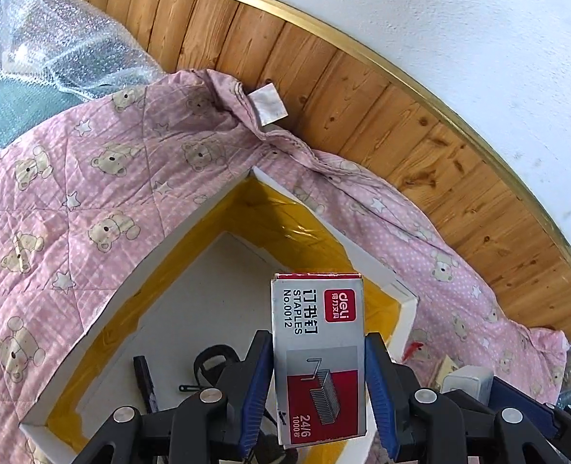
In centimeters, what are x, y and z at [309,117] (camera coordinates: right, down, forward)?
(3.6, -19.2, 46.8)

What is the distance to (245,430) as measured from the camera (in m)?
0.066

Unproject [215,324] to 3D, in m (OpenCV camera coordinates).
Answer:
(-0.079, 0.100, 0.309)

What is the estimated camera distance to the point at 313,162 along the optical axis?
470 mm

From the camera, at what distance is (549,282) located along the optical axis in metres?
0.424

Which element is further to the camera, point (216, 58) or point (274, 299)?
point (216, 58)

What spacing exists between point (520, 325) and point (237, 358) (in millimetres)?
666

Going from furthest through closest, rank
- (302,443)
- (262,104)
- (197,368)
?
(262,104) > (197,368) > (302,443)

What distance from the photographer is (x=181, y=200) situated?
1.234 feet

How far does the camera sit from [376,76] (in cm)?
37.6

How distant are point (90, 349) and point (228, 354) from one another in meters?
0.139

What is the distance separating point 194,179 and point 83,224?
0.558 ft

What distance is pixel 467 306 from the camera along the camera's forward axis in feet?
1.543

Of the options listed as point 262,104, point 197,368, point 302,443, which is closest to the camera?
point 302,443

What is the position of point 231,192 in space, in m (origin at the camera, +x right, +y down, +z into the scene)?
(-0.054, -0.040, 0.289)

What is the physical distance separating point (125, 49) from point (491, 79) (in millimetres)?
612

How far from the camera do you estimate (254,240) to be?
365 millimetres

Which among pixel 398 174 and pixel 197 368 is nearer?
pixel 197 368

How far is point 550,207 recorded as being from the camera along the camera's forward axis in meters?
0.355

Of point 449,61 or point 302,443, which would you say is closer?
point 302,443

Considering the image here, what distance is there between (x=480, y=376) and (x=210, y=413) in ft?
0.431

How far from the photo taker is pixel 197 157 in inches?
16.74

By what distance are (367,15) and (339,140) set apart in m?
0.215
